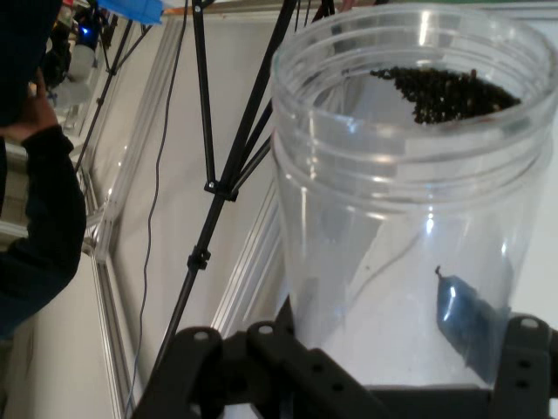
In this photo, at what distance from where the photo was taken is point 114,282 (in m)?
2.927

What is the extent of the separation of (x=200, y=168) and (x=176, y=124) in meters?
0.453

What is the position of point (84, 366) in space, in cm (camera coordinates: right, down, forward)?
(-95.8, 77.0, 261.9)

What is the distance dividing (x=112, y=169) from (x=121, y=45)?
0.754m

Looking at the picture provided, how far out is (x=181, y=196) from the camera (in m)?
2.165

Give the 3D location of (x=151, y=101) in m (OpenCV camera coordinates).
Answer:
(-0.676, -0.573, 2.803)

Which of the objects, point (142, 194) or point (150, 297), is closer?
point (150, 297)

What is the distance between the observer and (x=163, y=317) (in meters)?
2.117

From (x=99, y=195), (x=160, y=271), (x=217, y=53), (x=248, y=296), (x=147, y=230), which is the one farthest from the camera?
(x=99, y=195)

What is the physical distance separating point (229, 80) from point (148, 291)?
106.1 centimetres

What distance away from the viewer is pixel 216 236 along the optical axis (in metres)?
1.649

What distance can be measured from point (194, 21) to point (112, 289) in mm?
2297

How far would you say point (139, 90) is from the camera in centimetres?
302.8

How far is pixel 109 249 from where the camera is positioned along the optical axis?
3.259 m

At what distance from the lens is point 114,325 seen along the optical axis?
2.601 m

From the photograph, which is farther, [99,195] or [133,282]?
[99,195]

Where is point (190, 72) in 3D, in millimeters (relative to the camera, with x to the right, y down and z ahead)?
(-386, -603, 2312)

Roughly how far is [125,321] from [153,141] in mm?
905

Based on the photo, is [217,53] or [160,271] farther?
[160,271]

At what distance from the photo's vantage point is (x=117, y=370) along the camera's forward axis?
2.344 metres

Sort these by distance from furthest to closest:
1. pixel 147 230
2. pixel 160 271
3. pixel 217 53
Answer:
1. pixel 147 230
2. pixel 160 271
3. pixel 217 53

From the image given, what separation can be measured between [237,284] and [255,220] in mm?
165

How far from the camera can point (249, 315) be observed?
1301 mm
